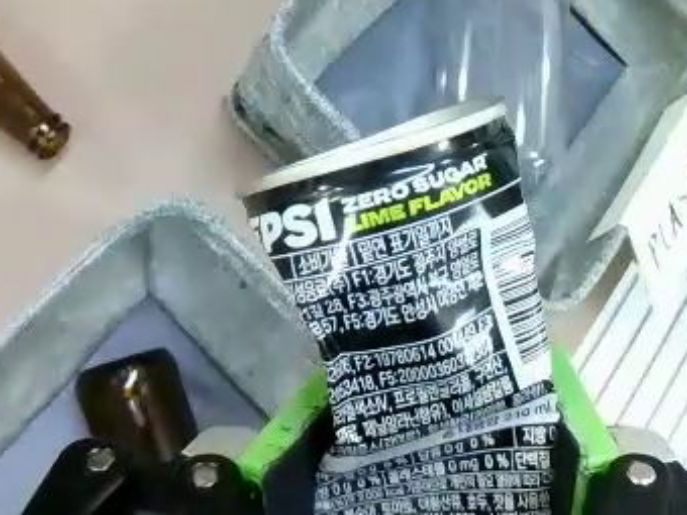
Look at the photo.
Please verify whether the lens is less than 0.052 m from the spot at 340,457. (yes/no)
no
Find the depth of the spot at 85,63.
Estimated at 0.420 m.
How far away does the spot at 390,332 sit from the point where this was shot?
The spot at 390,332 sits about 0.120 m away.
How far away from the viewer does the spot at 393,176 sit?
The depth is 0.113 m.
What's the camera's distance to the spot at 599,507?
The depth is 0.102 m.
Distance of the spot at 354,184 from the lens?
Its depth is about 0.114 m.
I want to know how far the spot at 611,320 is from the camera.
Somewhere near 0.634 m.
